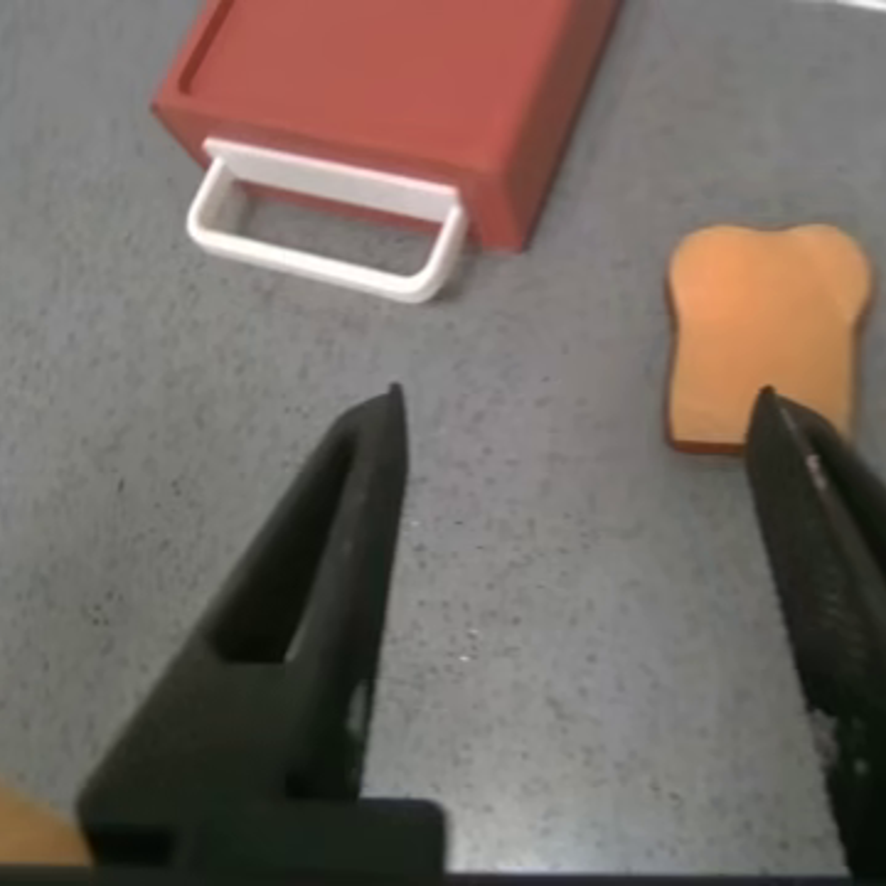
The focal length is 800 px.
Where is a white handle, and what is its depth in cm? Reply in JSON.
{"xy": [311, 175], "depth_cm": 41.4}
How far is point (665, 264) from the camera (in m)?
0.42
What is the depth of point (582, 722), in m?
0.36
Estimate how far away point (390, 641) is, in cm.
38.6
